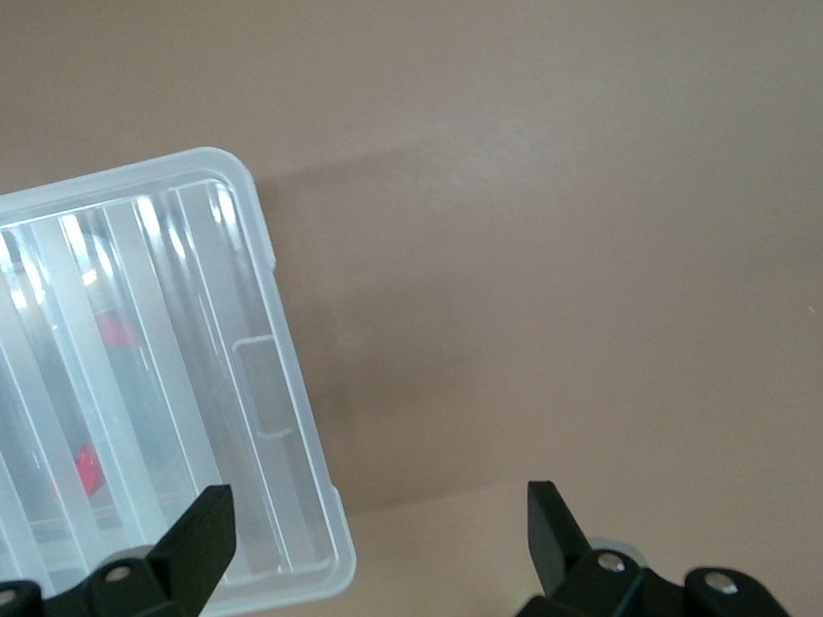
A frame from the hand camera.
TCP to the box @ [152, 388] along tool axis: 0.34m
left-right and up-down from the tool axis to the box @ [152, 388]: left: 0.25m / down: 0.06m
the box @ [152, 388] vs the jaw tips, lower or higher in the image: higher
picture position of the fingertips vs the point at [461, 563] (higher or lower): higher
